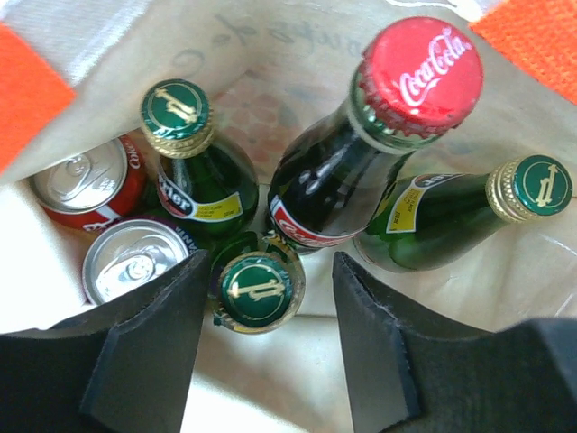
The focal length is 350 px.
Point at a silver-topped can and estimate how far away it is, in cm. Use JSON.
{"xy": [135, 261], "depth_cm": 18.5}
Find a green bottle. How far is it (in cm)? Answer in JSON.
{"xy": [257, 290], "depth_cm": 12.2}
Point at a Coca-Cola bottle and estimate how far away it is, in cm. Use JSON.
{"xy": [361, 152], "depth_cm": 10.6}
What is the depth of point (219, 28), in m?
0.14
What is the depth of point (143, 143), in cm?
21.4
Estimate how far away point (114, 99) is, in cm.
12.0
